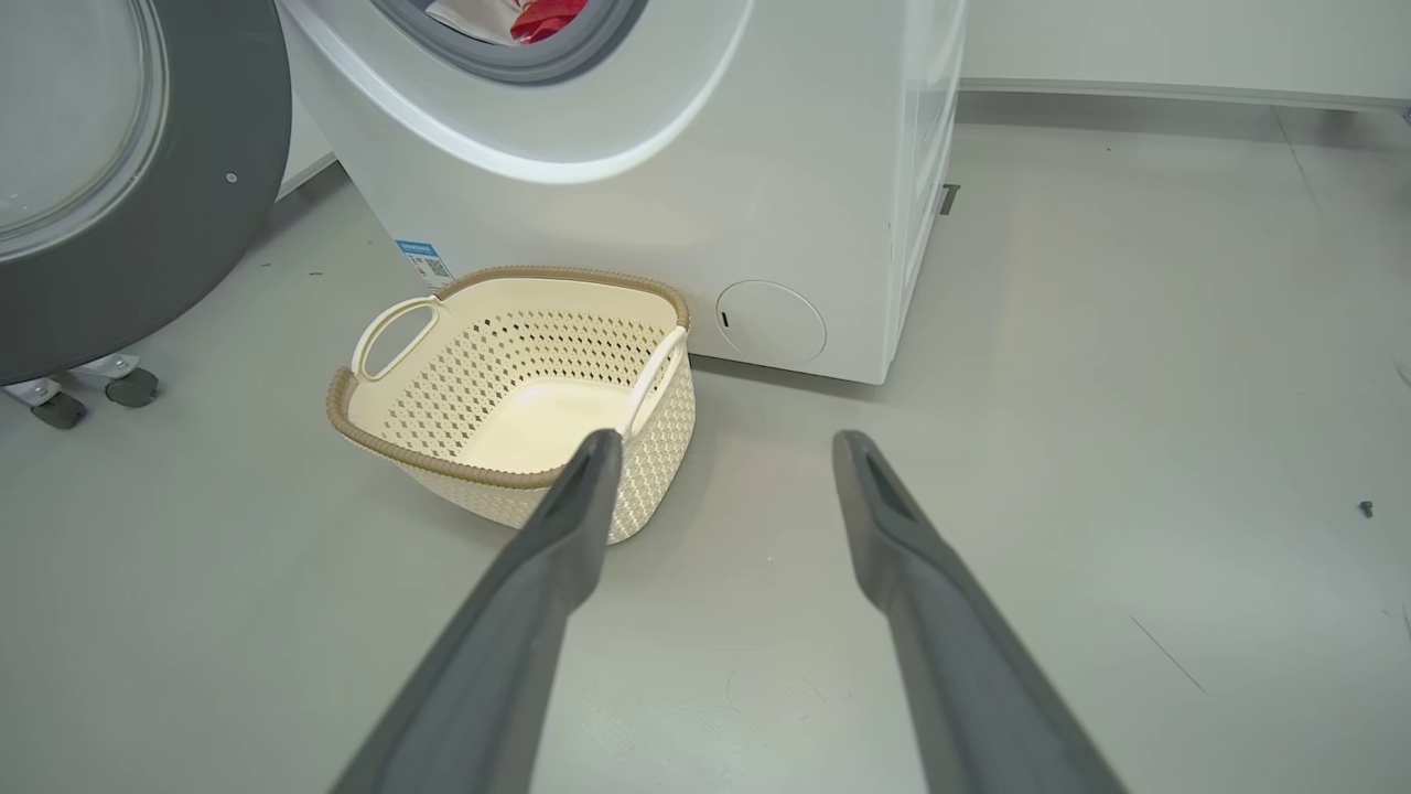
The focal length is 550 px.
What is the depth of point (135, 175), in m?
0.38
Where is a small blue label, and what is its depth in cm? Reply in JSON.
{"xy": [423, 258], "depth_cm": 66.2}
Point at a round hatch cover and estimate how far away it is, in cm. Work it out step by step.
Position in the image: (769, 322)
Endpoints: (715, 317), (826, 329)
Size in the image = √((826 − 715)² + (329 − 317)²) = 112 px
Real size ≈ 11.0 cm
Distance = focal length × real size ÷ size in the image = 550 × 11.0 ÷ 112 = 54.0 cm
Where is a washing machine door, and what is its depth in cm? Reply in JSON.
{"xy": [121, 221], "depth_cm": 38.3}
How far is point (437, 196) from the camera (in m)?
0.57
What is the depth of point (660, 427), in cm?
44.7
